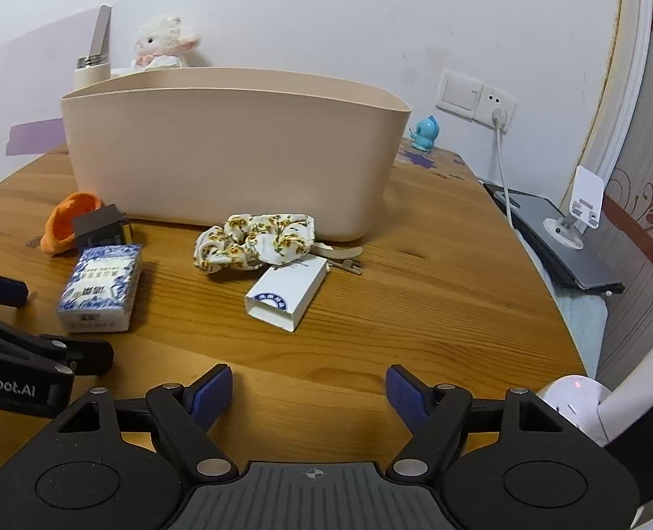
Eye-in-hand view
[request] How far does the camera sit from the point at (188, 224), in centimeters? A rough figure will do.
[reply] 25
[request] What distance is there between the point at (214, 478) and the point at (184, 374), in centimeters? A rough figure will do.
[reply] 12
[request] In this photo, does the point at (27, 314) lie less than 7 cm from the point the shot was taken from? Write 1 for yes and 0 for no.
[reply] 0
